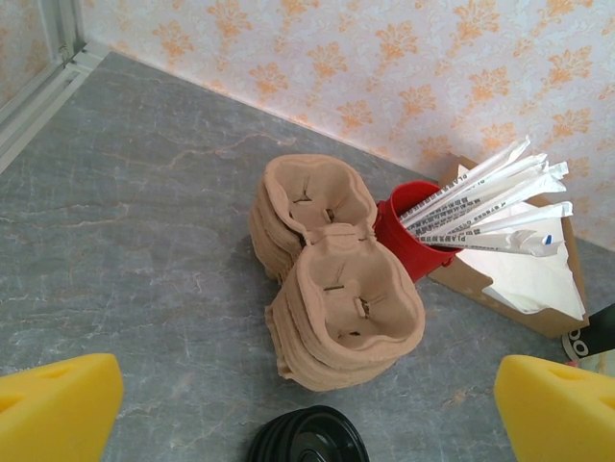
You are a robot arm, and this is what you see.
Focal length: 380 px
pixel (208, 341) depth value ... 36.7 cm
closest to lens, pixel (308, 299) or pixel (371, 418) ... pixel (308, 299)
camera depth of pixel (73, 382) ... 7.6 cm
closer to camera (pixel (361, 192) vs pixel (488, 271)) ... pixel (361, 192)
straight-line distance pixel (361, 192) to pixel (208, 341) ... 21.1 cm
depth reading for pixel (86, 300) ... 34.9 cm
